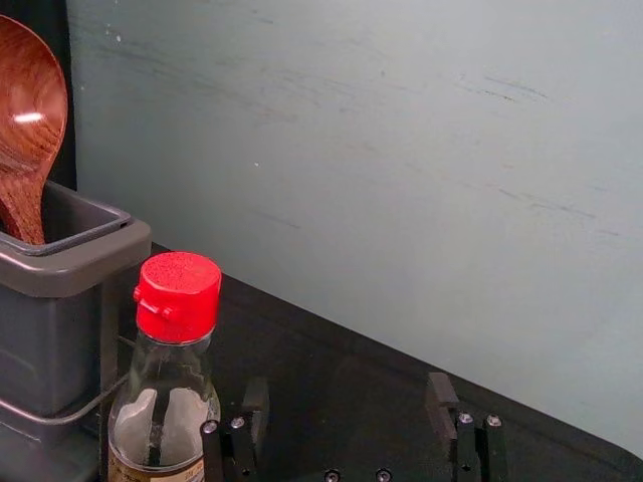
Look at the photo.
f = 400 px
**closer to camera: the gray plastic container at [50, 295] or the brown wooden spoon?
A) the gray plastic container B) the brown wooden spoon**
A

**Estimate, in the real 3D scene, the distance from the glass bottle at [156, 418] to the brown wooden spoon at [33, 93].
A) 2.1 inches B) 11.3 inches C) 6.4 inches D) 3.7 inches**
C

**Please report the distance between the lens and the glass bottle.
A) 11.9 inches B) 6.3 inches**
B

